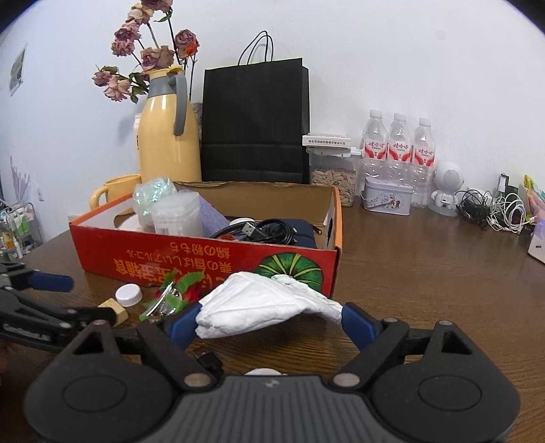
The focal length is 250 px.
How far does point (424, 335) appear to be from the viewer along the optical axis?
7.9 cm

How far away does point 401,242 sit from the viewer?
0.37m

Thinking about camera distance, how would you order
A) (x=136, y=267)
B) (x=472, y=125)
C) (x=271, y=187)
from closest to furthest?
(x=136, y=267) < (x=271, y=187) < (x=472, y=125)

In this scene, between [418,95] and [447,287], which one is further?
[418,95]

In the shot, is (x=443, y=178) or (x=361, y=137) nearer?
(x=443, y=178)

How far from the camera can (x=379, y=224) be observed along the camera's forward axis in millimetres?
448

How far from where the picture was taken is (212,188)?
436 millimetres

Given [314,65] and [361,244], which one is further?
[314,65]

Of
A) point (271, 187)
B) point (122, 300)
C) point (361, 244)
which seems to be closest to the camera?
point (122, 300)

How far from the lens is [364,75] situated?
0.50m

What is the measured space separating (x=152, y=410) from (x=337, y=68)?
0.70m

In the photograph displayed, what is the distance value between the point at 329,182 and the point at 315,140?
0.326 ft

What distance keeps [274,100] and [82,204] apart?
3.428 feet

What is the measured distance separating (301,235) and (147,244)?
18.5 cm

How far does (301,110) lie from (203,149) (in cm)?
26.1

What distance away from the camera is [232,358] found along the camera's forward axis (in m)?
0.18

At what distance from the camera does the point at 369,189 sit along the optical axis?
50.2cm

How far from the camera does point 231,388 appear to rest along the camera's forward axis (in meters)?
0.05

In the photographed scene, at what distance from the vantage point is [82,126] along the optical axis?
0.79 metres

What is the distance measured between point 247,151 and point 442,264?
1.539ft

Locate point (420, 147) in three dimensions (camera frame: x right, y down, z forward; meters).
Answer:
(0.353, -0.235, 0.501)

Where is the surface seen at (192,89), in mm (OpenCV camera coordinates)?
(-243, -468, 626)

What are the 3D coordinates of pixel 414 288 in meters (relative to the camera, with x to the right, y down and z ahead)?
(0.164, 0.050, 0.260)
